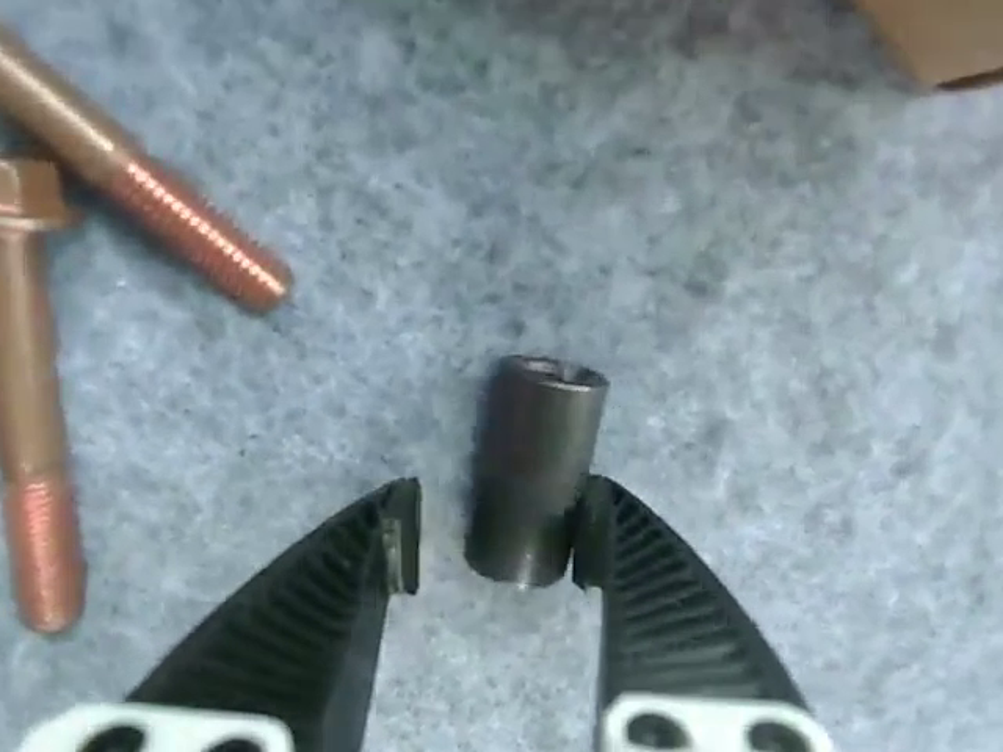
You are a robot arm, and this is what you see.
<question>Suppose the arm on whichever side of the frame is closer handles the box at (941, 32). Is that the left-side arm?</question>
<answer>no</answer>
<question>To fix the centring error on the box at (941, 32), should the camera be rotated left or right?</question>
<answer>right</answer>
